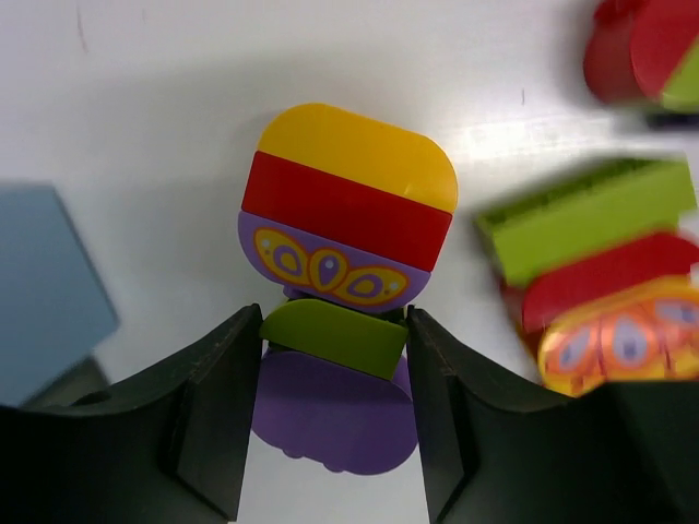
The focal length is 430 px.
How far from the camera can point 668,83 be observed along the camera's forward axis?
126mm

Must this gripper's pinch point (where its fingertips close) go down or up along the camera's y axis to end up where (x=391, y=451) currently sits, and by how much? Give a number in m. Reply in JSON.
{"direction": "down", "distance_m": 0.046}

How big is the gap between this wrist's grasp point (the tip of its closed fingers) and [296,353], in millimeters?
19

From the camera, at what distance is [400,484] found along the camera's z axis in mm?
210

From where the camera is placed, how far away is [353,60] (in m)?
0.159

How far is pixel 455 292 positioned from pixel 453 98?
7.7cm

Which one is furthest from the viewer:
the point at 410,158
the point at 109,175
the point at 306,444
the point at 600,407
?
the point at 109,175

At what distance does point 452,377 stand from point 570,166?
118 mm

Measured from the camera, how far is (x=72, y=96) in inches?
6.75

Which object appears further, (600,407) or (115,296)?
(115,296)

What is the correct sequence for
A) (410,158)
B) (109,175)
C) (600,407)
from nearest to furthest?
(600,407) → (410,158) → (109,175)

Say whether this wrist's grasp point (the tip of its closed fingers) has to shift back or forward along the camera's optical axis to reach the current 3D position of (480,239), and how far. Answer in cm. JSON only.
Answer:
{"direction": "forward", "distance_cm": 2.4}

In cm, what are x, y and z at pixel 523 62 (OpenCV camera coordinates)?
(6.2, -7.3, 15.4)

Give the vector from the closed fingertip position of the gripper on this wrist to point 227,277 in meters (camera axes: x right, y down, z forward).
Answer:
(-0.048, -0.012, 0.038)

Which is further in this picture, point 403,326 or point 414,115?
point 414,115

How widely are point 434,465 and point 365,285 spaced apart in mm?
54

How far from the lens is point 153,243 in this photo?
0.186 metres

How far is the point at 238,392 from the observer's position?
11.6 cm

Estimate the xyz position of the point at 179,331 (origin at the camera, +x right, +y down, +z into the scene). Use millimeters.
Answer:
(-80, 32, 197)

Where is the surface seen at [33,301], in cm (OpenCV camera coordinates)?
(-12.0, 1.5, 15.8)

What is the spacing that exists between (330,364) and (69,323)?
11.2cm

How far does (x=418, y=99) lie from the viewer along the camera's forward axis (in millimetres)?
161

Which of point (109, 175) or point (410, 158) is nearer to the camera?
point (410, 158)

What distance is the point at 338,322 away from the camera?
0.136m

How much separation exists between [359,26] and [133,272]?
5.52 inches

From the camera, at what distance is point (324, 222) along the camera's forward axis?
0.129 m

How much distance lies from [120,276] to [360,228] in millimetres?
126
